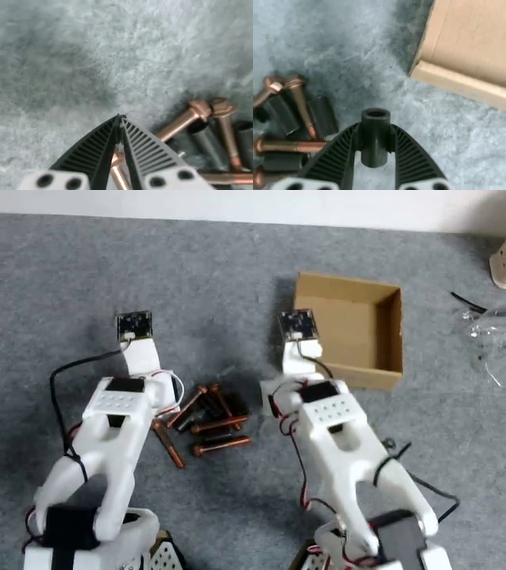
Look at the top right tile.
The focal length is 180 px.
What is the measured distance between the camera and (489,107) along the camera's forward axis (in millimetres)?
147

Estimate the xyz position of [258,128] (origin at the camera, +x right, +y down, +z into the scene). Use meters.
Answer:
(-0.116, 0.031, 0.164)

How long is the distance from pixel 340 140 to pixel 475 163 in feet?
0.371

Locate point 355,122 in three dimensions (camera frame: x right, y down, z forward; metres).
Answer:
(-0.025, 0.024, 0.156)

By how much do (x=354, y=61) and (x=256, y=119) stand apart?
0.098m

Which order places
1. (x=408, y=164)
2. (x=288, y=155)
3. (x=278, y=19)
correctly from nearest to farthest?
(x=408, y=164) < (x=288, y=155) < (x=278, y=19)

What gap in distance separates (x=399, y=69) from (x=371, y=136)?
6.7cm

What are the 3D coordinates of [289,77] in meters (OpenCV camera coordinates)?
(-0.081, -0.015, 0.152)

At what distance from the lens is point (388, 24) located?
158mm

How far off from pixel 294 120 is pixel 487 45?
17.2cm

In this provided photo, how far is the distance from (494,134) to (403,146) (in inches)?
3.54

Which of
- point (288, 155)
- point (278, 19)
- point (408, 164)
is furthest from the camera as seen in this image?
point (278, 19)

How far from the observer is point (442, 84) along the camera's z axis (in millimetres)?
126

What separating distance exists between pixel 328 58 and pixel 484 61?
0.134 metres

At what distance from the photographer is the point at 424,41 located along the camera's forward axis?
0.352 ft

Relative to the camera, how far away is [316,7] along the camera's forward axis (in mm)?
166

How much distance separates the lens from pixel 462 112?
0.488 ft

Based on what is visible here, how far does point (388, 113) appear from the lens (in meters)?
0.119

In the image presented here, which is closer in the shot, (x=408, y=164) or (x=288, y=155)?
(x=408, y=164)

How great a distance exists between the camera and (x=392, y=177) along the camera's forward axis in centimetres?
15.2

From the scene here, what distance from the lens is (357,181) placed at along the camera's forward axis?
15.5 centimetres

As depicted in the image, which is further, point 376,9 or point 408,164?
point 376,9
